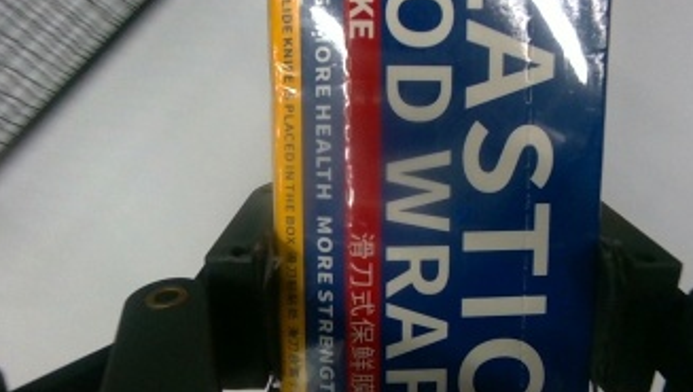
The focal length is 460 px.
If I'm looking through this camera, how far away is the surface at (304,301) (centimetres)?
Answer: 7.8
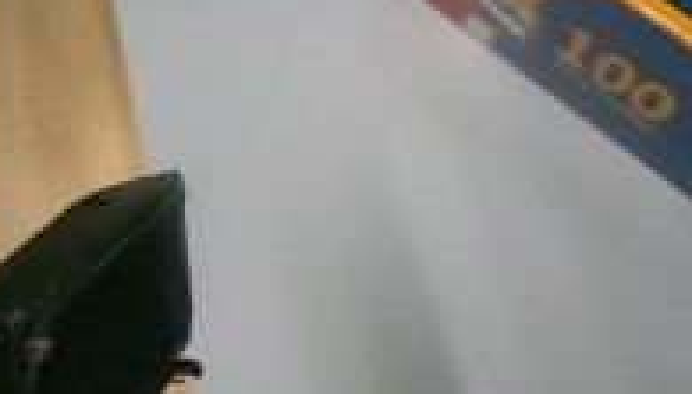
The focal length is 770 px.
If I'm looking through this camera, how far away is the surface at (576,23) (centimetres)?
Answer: 19.6
